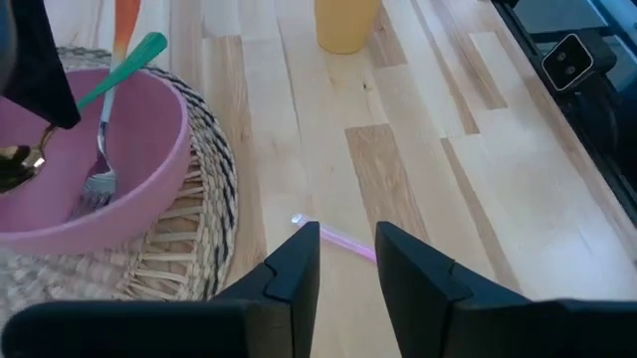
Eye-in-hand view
1. If a printed copy of the photo were rotated by 180 degrees twice, where would the pink bowl located at x=149, y=138 be, left or right? Return JSON.
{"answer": "left"}
2. To get farther from the spoon located at x=23, y=159, which way should the gripper slide sideways in the camera's view, right or left? Return JSON.
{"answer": "right"}
